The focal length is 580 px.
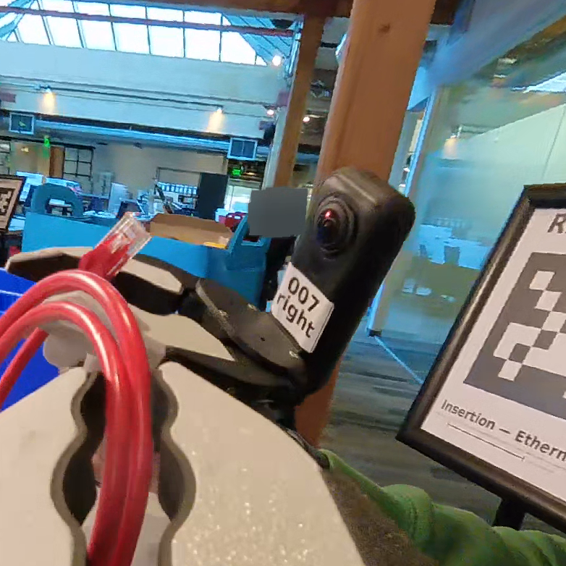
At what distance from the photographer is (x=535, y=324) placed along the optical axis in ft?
2.255

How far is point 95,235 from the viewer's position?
0.968 m

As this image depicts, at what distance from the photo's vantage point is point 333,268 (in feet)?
0.967

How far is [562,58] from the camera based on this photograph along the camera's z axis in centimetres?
520.4

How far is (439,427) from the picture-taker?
715 mm

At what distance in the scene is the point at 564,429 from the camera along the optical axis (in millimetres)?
610

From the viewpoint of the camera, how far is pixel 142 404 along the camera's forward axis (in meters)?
0.126

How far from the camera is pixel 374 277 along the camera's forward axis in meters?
0.294
